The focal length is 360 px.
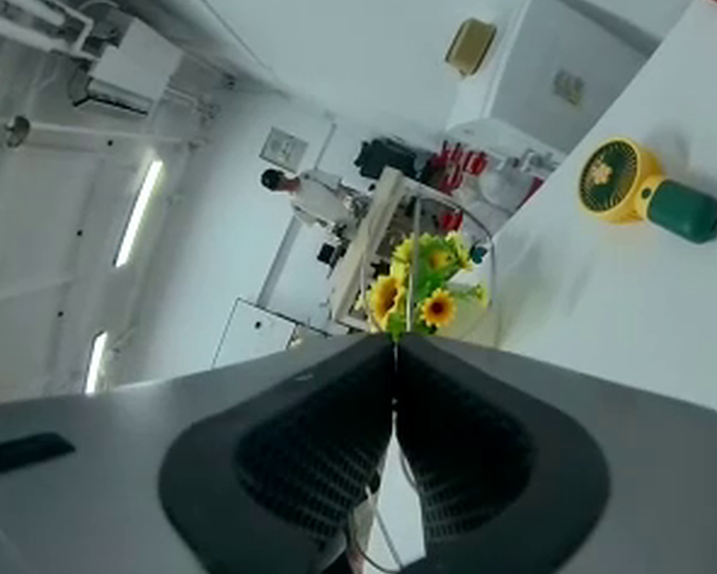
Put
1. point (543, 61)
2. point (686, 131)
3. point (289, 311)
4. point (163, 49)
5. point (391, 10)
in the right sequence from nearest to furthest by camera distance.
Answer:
point (686, 131)
point (543, 61)
point (391, 10)
point (163, 49)
point (289, 311)

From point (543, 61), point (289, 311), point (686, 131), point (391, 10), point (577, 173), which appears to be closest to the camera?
point (686, 131)

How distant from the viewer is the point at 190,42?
2894 millimetres

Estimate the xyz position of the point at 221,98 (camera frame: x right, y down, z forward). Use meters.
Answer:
(-1.969, -2.459, 4.463)

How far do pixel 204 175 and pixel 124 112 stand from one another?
180.4 cm

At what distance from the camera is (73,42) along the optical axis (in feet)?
5.383

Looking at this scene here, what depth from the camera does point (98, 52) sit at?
1.975 metres

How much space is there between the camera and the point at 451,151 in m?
2.041

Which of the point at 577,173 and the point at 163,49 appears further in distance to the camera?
the point at 163,49

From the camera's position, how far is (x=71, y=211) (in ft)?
11.693

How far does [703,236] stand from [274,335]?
5348 mm

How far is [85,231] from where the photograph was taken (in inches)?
155.72

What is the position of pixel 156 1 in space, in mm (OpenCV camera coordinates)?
(-1794, -2181, 2235)

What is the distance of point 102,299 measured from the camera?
4625mm

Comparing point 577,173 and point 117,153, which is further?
point 117,153

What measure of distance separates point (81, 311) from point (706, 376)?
18.395ft

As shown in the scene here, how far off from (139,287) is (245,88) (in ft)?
10.890

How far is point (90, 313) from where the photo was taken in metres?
4.501

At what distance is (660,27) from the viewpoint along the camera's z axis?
41.3cm

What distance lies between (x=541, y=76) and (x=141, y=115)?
12.949ft

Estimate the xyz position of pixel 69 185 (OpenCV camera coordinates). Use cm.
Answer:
(-304.4, -81.7, 328.1)

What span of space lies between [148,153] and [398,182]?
3.655m

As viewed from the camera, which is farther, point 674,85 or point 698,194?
point 674,85
